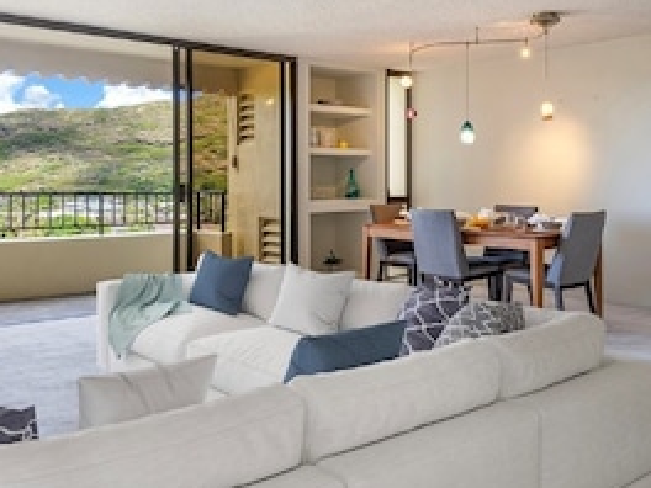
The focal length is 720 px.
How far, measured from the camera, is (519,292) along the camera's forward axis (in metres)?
6.83

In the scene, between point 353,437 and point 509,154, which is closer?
point 353,437

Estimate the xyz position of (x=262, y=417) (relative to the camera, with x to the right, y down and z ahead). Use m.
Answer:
(-0.14, 0.37, 1.58)

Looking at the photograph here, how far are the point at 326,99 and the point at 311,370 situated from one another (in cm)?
690

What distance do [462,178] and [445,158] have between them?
1.18 ft

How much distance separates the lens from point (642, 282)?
21.7 ft

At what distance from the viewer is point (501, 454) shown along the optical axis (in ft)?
6.21

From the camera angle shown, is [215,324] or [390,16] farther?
[390,16]

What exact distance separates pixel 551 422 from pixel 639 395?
1.61ft

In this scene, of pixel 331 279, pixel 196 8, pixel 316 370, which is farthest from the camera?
pixel 196 8

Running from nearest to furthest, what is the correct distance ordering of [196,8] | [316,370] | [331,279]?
1. [316,370]
2. [331,279]
3. [196,8]

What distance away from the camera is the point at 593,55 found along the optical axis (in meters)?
6.79

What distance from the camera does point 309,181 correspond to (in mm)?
7919

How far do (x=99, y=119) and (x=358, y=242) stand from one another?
3.81 m

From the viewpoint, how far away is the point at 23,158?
8856 millimetres

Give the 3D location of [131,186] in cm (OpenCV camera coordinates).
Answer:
(-244, -75, 899)

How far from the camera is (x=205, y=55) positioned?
23.5ft

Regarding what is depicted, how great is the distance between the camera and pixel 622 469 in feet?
7.50

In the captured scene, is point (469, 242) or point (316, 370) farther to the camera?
point (469, 242)

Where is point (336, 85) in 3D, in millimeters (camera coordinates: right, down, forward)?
(137, -1996, 8804)

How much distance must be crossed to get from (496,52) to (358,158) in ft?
6.95

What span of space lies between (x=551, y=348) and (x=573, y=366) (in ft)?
0.41

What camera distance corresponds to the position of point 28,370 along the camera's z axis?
4.45m
